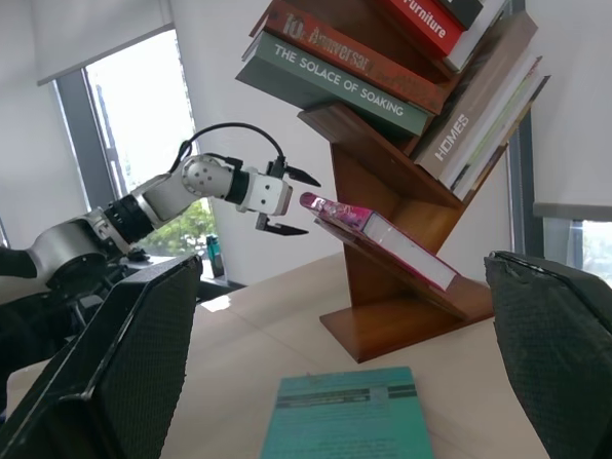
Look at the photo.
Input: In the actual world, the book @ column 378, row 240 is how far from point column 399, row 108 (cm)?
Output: 16.0 cm
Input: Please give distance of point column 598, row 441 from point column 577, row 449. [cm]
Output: 0.6 cm
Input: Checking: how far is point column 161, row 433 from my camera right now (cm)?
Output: 7.4 cm
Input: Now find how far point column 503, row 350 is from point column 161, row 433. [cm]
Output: 7.5 cm
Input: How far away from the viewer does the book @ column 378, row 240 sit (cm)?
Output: 38.1 cm
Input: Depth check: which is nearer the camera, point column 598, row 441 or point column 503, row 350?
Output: point column 598, row 441
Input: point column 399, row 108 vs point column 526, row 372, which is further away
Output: point column 399, row 108
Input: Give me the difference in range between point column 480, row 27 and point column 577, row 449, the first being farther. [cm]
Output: 38.3 cm
